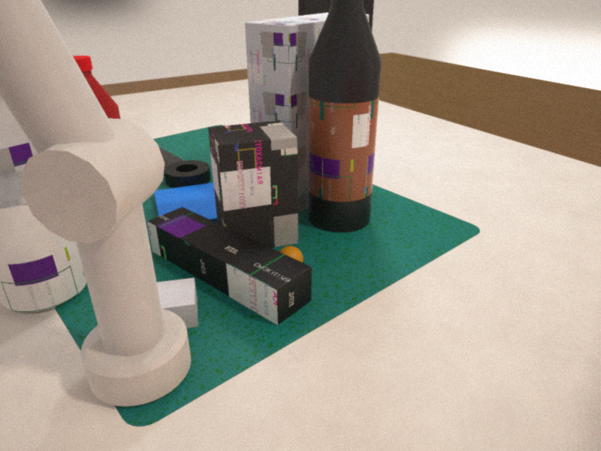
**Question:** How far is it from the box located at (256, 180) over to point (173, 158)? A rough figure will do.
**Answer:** 13 in

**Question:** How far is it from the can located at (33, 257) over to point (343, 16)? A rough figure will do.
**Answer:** 14 in

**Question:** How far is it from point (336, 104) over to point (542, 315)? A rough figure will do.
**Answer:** 11 in

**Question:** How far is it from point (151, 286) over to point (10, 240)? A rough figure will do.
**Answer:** 6 in

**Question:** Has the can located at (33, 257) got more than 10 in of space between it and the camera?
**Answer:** Yes

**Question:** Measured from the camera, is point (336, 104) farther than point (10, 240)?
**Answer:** Yes

